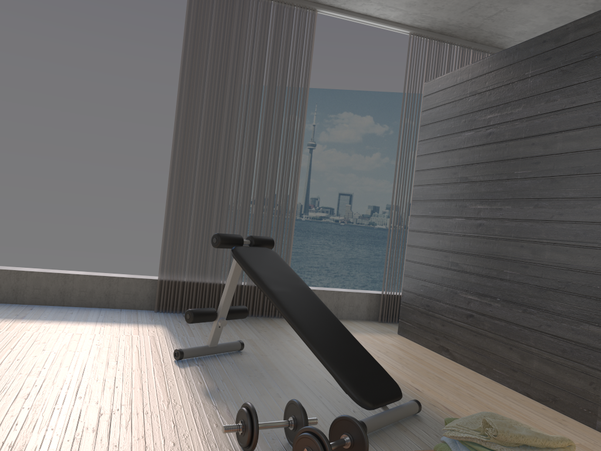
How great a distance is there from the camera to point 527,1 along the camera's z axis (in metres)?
4.08

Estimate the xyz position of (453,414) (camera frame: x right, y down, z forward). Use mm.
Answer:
(749, 924, 2548)

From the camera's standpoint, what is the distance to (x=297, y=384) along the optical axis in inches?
109

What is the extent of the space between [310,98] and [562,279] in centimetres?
3278

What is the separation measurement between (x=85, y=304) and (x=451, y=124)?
10.5 feet

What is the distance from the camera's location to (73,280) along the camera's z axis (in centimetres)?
411

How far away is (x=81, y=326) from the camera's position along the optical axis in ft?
11.6

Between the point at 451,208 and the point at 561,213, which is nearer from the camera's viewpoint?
the point at 561,213

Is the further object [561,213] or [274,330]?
[274,330]

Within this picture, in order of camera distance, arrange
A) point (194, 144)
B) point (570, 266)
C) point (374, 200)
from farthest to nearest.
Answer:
point (374, 200), point (194, 144), point (570, 266)

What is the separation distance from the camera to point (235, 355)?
320cm

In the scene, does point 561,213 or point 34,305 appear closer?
point 561,213

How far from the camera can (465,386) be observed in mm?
3064

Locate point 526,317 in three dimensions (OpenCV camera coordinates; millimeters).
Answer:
(1319, 537, 3042)

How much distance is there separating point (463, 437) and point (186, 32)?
144 inches

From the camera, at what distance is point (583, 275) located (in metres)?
2.70

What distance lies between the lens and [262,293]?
4511 millimetres

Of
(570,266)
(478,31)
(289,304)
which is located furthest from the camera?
(478,31)

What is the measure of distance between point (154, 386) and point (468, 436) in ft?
4.73

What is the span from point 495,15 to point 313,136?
30260 mm

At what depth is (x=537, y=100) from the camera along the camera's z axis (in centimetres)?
313

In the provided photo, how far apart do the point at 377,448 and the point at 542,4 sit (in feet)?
12.1

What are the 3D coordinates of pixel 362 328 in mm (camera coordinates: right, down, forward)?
(536, 891, 4503)
